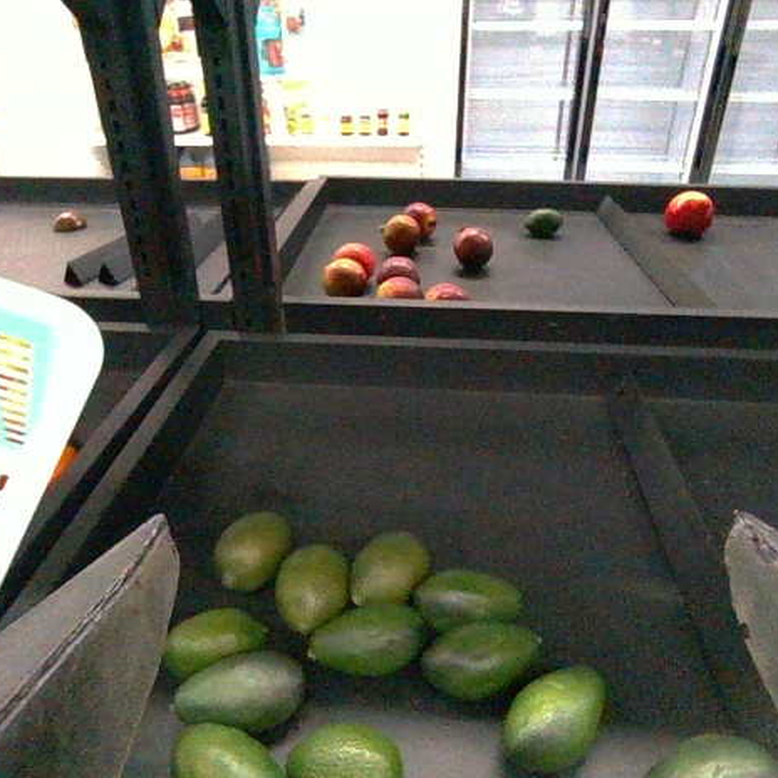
### which side of the image does the small dark green oval fruit @ (x=555, y=715) need to move toward to line up with the gripper?
left

### Should the gripper be moved down or up in the picture so that it moves away from the small dark green oval fruit @ (x=555, y=715)?
up

### If the camera-carrying gripper advances 50 cm, do the fingertips travel past the point even with the small dark green oval fruit @ (x=555, y=715)?
yes

